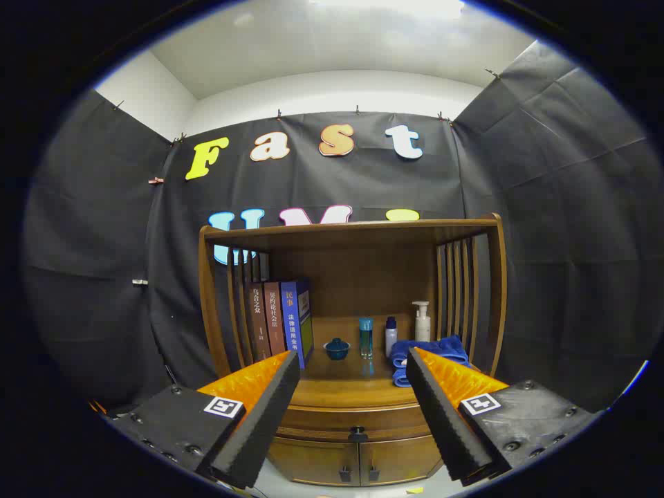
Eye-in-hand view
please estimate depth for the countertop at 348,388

It's about 404 mm away.

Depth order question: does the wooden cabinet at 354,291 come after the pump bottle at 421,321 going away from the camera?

Yes

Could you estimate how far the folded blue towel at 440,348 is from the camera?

Around 452 mm.

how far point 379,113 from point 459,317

I get 1424 mm.

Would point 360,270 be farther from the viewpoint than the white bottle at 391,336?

Yes

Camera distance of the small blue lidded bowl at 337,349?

Around 556 mm.

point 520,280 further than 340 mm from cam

Yes

